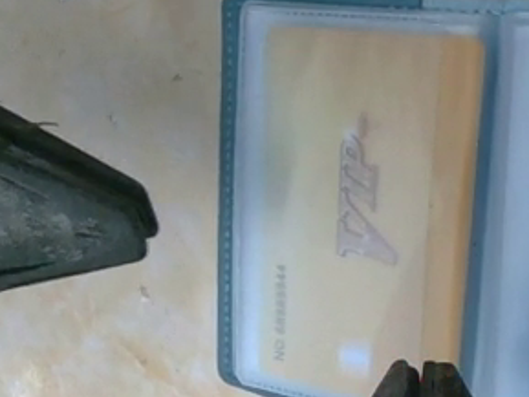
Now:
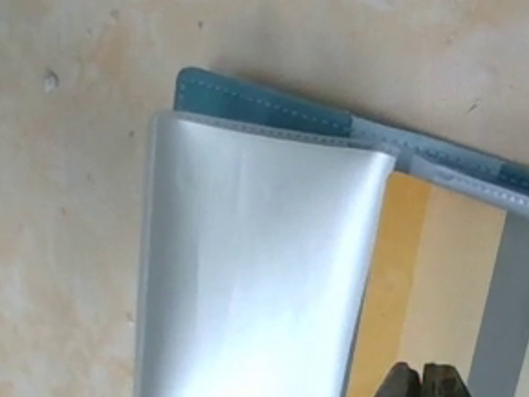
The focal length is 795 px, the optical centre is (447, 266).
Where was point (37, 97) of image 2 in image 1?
[47, 3]
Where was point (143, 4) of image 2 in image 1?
out of view
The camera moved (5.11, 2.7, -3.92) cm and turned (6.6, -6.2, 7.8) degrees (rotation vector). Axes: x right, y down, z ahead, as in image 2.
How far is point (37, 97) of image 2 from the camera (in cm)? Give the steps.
Match in image 1: (47, 3)
Lens distortion: small
Corrected for the turn = (47, 3) rotated by (-6.6, 6.2, -7.8) degrees = (135, 157)
Shift in x = 135 − 37 = 98 px
Pixels from centre = 135 − 447 = -312 px
Depth = (focal length × move right − pixels from centre × move ahead) / shift = (795 × 5.11 − (-312) × (-3.92)) / 98 = (4062.45 − 1223.04) / 98 = 2839.41 / 98 = 29.0 cm
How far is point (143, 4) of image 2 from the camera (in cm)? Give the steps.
Match in image 1: out of view, so can't triangulate
Depth ≈ 24.8 cm
